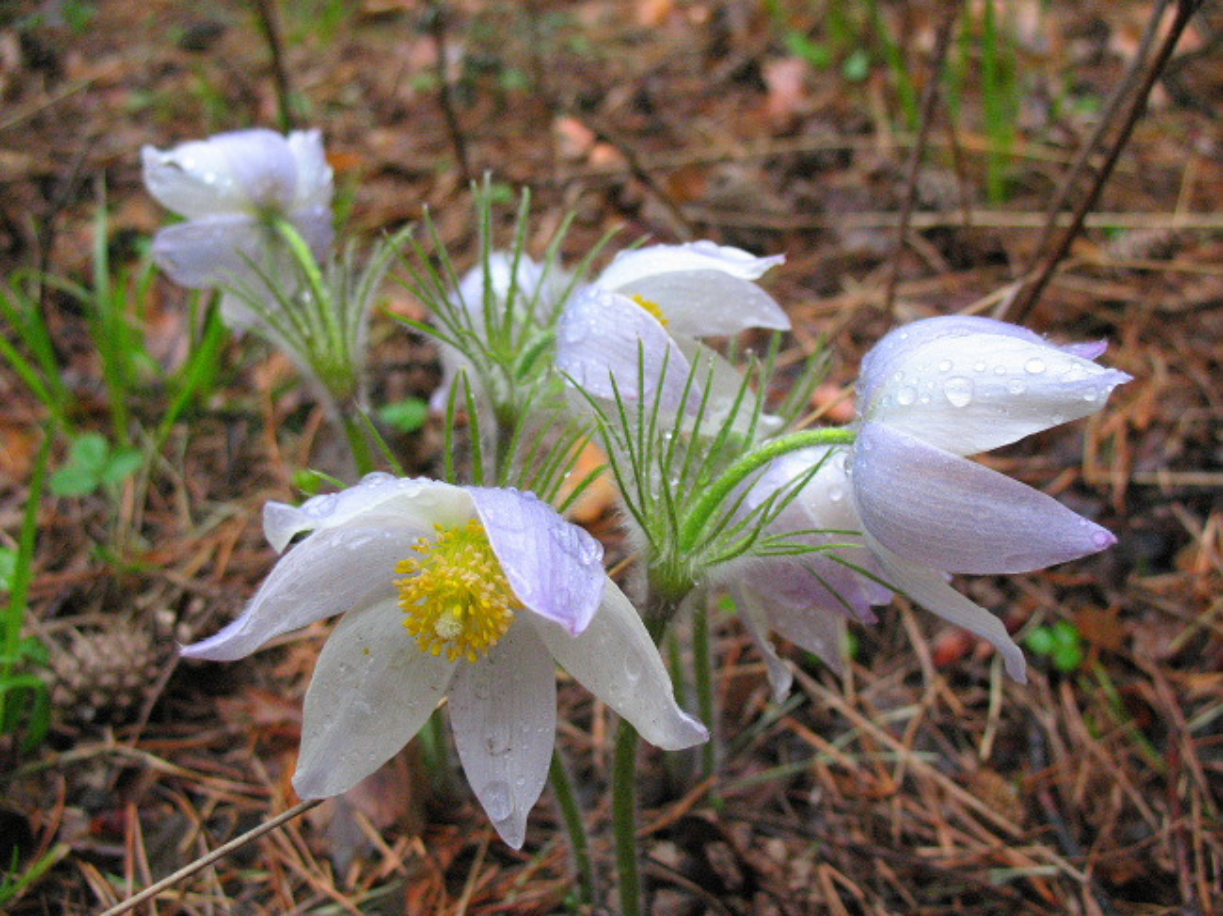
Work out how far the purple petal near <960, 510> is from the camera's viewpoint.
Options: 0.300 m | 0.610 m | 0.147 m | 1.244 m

0.147 m

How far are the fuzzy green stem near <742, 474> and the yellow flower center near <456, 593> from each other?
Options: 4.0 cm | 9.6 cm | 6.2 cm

4.0 cm

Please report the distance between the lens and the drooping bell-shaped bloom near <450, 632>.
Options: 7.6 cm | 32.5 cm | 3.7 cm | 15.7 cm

15.7 cm

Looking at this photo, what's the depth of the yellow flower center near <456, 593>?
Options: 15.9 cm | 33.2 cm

15.9 cm

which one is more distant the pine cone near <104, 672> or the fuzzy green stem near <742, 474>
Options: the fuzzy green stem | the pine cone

the pine cone

